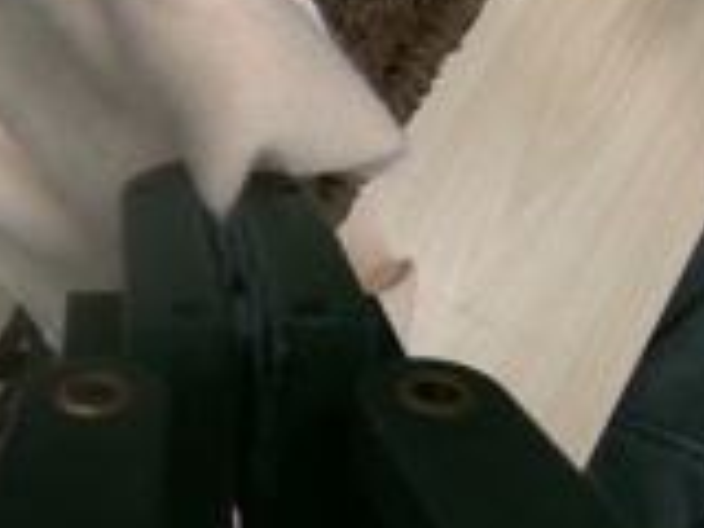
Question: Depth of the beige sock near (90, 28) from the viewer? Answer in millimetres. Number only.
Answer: 116

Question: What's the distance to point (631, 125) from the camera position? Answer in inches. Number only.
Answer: 14.8

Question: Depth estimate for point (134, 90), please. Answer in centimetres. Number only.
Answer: 11.9

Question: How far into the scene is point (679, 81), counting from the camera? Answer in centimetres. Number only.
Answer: 38.8

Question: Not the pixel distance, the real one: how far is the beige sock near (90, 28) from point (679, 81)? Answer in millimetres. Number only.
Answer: 314

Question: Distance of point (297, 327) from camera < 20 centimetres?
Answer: yep

